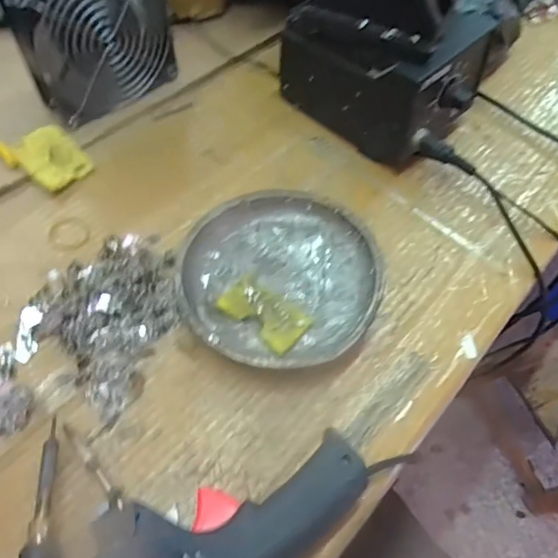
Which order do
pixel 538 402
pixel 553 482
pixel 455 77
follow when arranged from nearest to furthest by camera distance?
pixel 455 77 → pixel 538 402 → pixel 553 482

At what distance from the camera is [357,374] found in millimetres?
349

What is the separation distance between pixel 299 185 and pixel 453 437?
2.719 ft

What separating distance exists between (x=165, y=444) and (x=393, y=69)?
307 millimetres

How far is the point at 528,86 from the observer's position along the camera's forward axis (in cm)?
51.0

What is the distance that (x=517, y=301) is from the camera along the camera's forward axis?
384 millimetres

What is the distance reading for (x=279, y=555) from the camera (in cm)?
27.2

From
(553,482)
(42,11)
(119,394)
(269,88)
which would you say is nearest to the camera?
(119,394)

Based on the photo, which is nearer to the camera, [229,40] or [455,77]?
[455,77]

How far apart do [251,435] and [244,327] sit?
73mm

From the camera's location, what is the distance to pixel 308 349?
344 millimetres

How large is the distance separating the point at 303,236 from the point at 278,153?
98 millimetres

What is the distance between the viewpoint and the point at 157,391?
334 mm

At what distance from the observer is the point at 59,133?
426 mm

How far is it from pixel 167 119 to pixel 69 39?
0.331 feet

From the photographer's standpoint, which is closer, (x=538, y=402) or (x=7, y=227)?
(x=7, y=227)

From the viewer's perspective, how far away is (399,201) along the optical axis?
428 mm

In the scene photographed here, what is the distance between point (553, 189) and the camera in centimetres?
44.0

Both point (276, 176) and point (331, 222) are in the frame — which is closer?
point (331, 222)

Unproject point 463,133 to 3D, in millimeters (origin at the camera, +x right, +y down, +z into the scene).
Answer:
(170, -134, 473)

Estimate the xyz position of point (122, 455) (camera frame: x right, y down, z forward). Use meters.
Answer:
(-0.096, 0.108, 0.313)

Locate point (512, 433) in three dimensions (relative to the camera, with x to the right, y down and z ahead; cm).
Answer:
(48.6, 32.1, 106.8)

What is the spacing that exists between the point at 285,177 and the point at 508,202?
0.185 m
